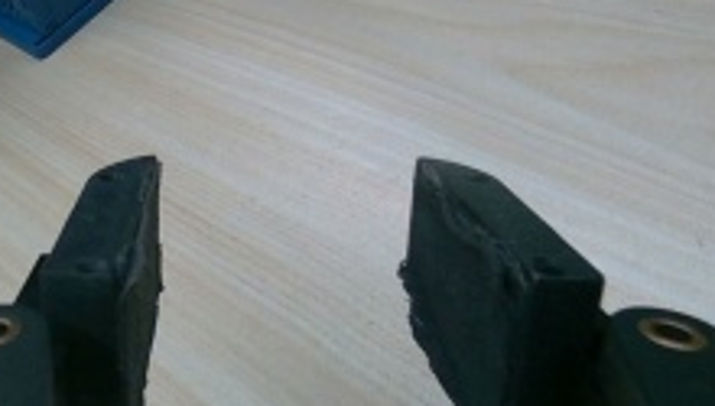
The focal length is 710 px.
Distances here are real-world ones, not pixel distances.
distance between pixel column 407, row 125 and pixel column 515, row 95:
32 mm
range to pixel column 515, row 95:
220 mm
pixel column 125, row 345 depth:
72 mm
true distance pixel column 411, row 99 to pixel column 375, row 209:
43 mm
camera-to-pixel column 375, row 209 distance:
204 mm
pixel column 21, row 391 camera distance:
58 mm
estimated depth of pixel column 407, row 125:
221 mm
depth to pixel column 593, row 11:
236 mm
